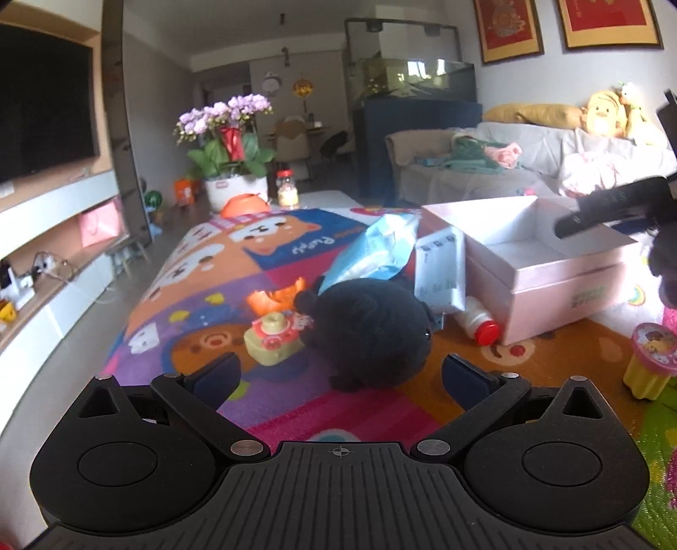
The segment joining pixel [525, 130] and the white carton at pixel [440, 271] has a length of 178.9 cm.
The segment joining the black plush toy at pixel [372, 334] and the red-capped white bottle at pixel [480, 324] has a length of 9.9 cm.
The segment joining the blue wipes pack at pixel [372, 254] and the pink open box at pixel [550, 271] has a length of 14.4 cm.
